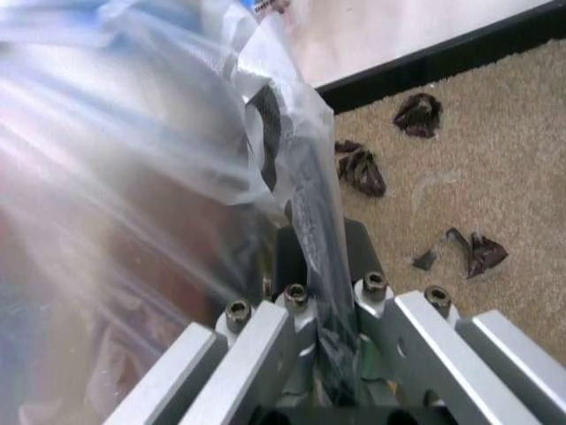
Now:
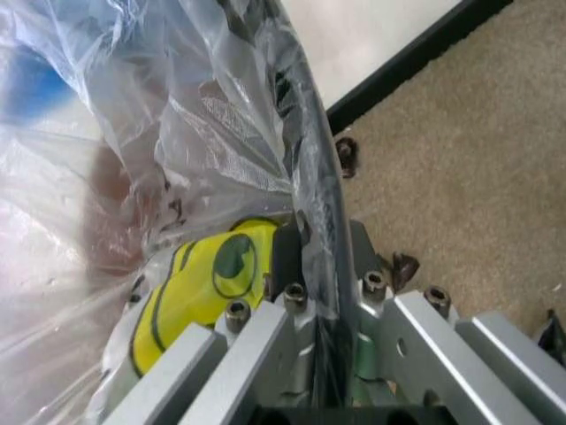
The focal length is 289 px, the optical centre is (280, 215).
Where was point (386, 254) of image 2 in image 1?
[464, 232]
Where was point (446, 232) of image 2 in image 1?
[544, 229]
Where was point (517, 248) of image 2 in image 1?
out of view
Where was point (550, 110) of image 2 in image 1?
out of view
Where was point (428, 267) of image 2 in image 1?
[516, 261]
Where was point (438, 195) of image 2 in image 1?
[538, 186]
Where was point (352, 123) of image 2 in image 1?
[437, 81]
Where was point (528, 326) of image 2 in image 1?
out of view
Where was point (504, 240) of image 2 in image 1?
out of view
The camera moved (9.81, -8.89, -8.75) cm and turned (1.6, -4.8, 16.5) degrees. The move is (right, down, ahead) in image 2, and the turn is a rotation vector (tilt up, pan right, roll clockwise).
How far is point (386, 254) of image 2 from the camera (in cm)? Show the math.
In image 1: (464, 232)
Lens distortion: small, but non-square pixels can throw off triangulation
Depth by eye ≈ 43.0 cm
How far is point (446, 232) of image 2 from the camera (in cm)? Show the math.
In image 1: (544, 229)
Lens distortion: small
With the camera's turn undone = (544, 229) rotated by (-1.6, 4.8, -16.5) degrees = (585, 153)
Shift in x = 585 - 446 = 139 px
Pixels from centre = 585 - 280 = 305 px
Depth = (focal length × move right - pixels from centre × move ahead) / shift = (289 × 9.81 - 305 × (-8.75)) / 139 = (2835.09 - (-2668.75)) / 139 = 5503.84 / 139 = 39.6 cm
